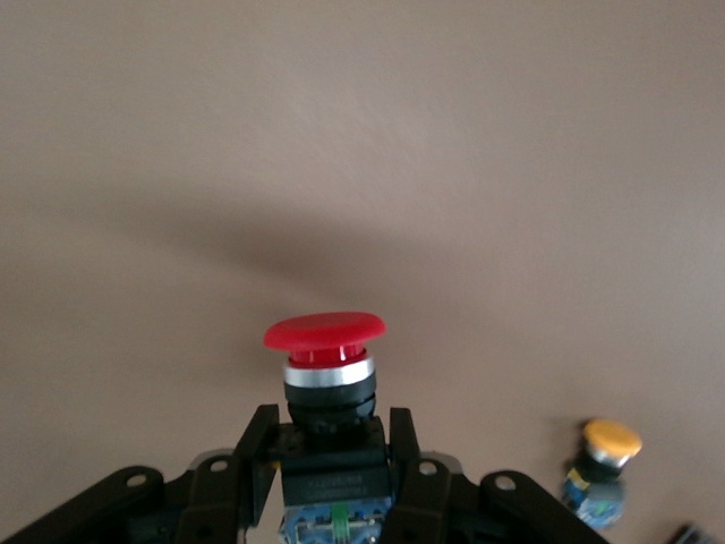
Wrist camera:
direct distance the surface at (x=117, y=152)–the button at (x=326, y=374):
240 millimetres
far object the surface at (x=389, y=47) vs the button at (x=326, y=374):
The surface at (x=389, y=47)
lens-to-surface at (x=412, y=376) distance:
337 millimetres
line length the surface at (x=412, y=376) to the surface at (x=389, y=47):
235 millimetres
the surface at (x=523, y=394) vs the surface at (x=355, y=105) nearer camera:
The surface at (x=355, y=105)
